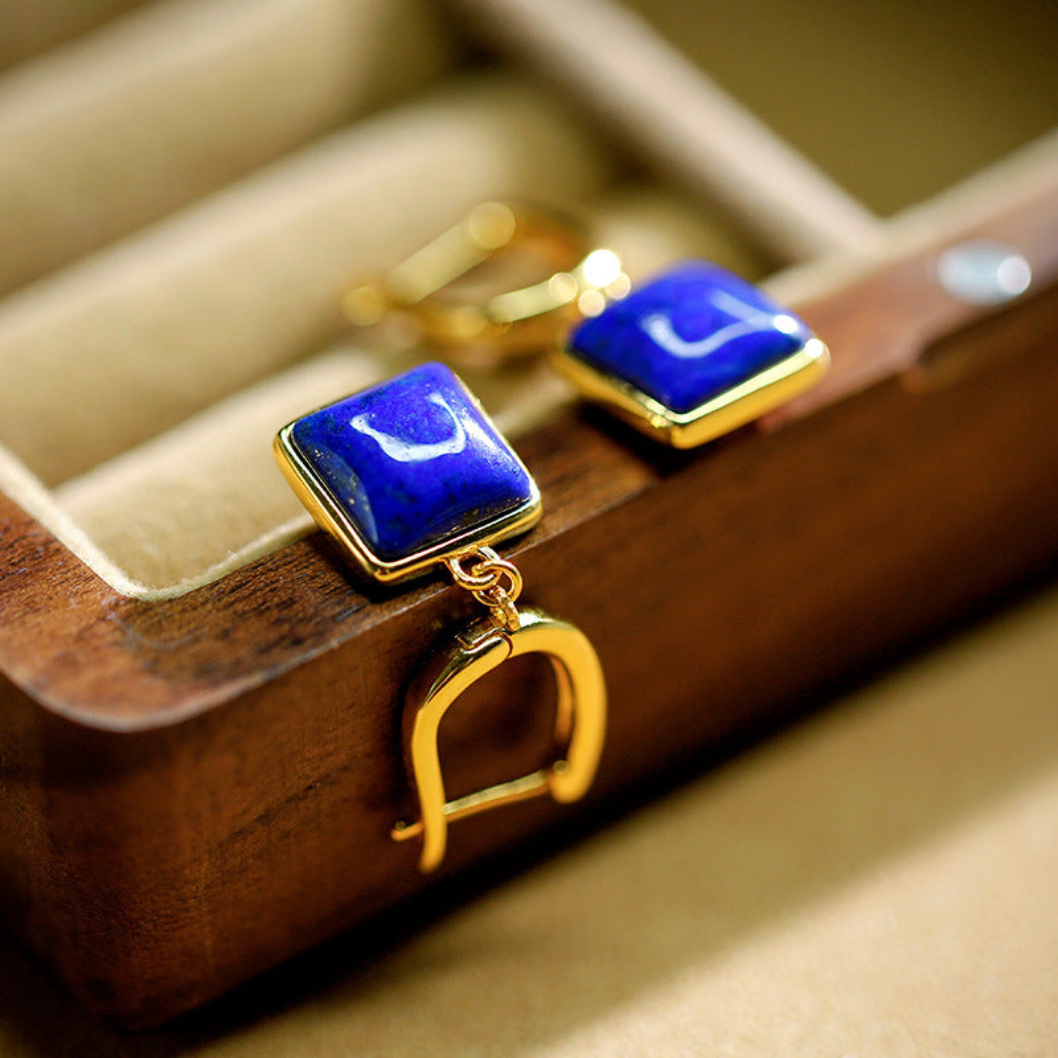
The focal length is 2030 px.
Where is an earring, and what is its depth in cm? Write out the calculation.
Position in the image: (450, 519)
Edges: (374, 388), (533, 792)
Size in the image = sqrt((533 - 374)^2 + (792 - 388)^2) = 434 px
Actual size: about 1.7 cm
Distance = focal length * actual size / size in the image = 2030 * 1.7 / 434 = 8.0 cm
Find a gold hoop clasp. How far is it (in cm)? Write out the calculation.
Position in the image: (508, 306)
Edges: (341, 303), (619, 269)
Size in the image = sqrt((619 - 341)^2 + (303 - 269)^2) = 280 px
Actual size: about 1.5 cm
Distance = focal length * actual size / size in the image = 2030 * 1.5 / 280 = 10.9 cm
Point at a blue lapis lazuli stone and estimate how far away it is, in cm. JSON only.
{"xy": [414, 462], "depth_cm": 7.8}
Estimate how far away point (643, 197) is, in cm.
11.3
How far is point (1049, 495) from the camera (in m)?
0.101
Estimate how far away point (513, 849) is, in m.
0.093
